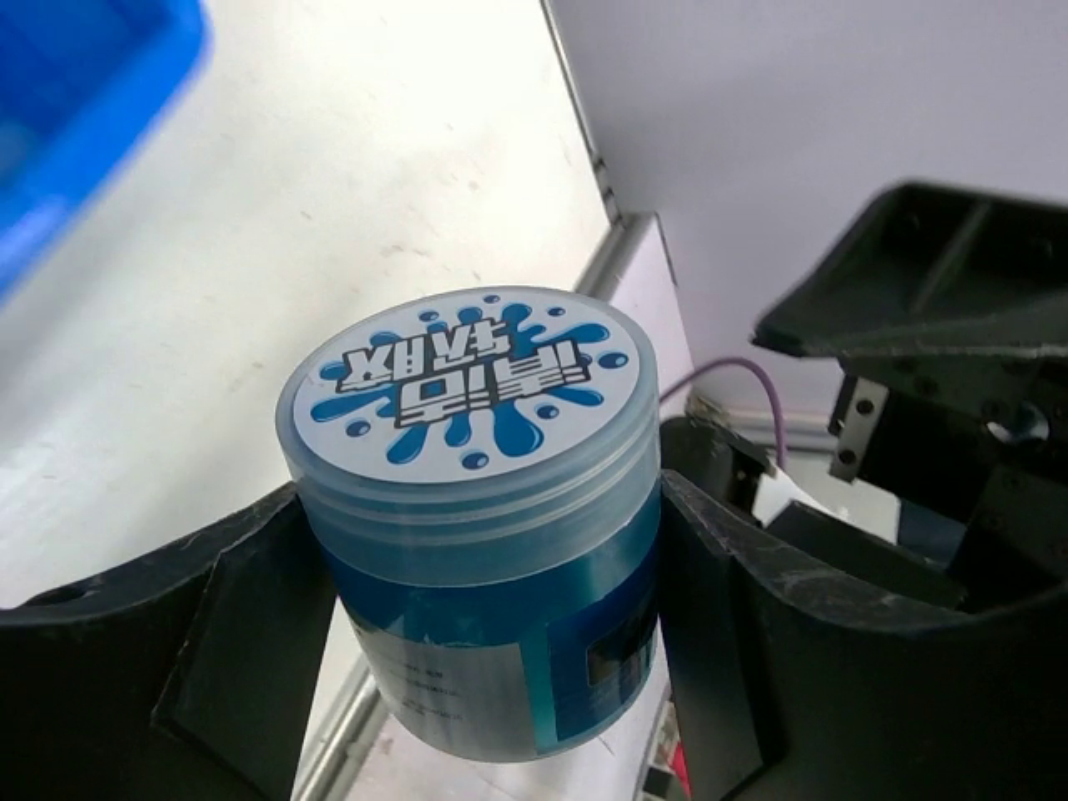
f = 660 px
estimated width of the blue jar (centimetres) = 5.5
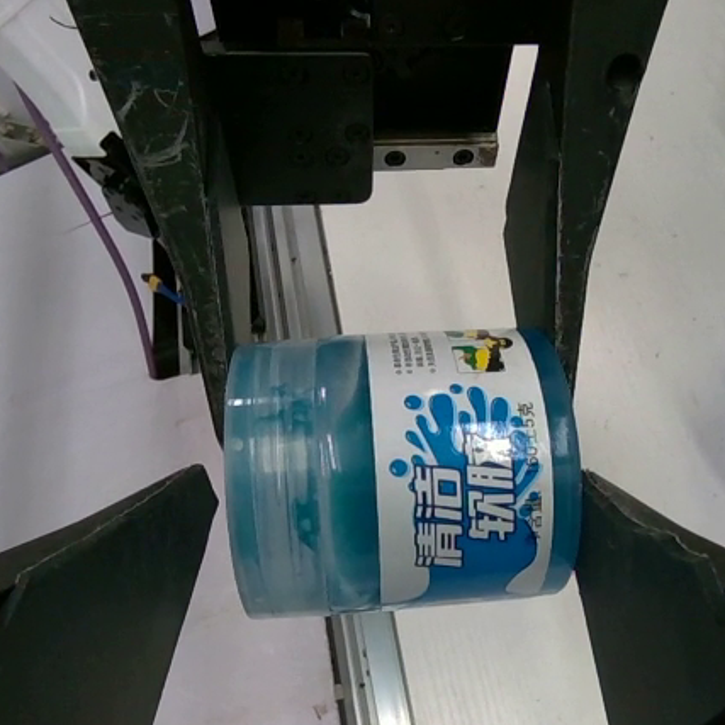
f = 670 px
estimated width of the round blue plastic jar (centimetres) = 6.7
